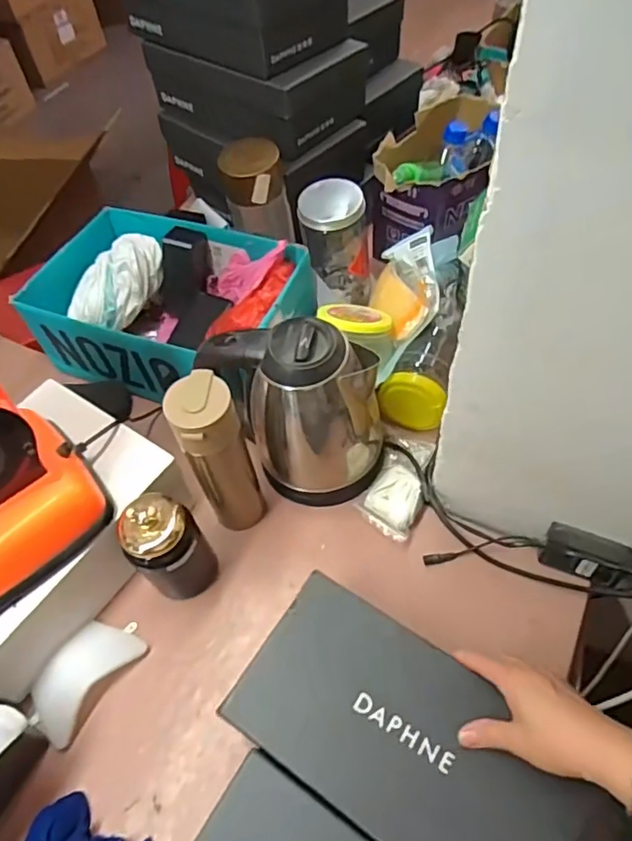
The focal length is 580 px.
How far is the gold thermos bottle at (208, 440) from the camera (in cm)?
64.2
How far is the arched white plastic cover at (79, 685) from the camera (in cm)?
62.8
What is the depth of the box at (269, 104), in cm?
88.3
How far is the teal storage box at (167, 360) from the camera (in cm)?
83.2
